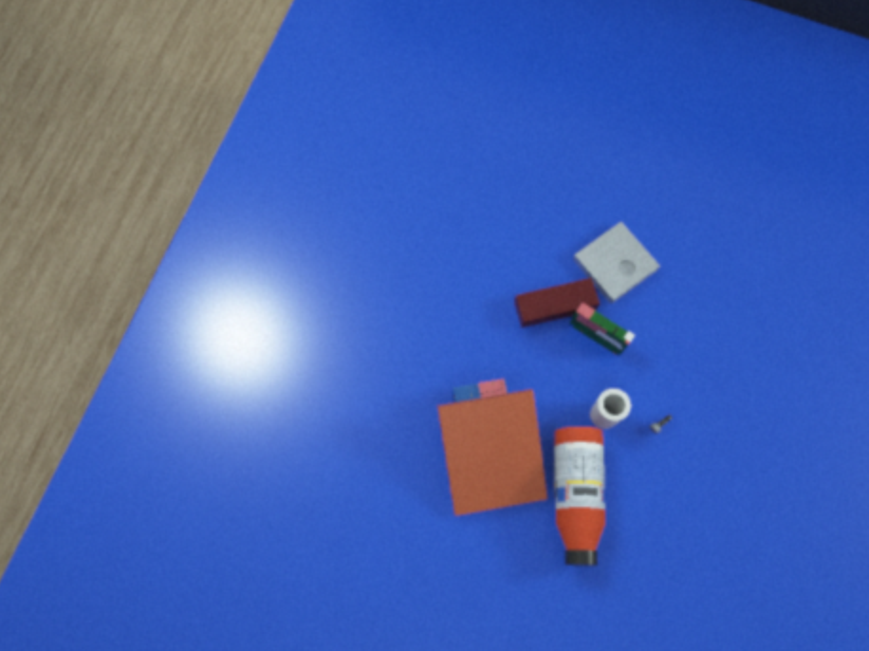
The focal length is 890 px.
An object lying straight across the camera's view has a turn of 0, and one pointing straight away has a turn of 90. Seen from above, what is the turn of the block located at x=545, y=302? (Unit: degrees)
14°.
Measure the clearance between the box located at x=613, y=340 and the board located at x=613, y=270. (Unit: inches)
1.3 inches.
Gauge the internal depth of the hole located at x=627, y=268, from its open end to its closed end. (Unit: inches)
0.2 inches.
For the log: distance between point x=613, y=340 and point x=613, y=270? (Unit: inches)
3.3 inches.
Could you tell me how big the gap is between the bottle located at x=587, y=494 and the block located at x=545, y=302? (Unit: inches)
4.5 inches.
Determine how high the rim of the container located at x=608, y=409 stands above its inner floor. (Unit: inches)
1.6 inches.
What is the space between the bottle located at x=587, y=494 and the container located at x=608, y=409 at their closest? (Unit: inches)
0.3 inches.
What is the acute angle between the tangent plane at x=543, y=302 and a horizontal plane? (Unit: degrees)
0°.
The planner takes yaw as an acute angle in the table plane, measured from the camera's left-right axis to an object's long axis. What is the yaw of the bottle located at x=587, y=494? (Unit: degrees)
89°.
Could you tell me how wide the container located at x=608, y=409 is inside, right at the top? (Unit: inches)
0.8 inches.
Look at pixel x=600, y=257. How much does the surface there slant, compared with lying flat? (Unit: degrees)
0°.
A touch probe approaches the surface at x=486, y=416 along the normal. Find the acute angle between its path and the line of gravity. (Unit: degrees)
28°.
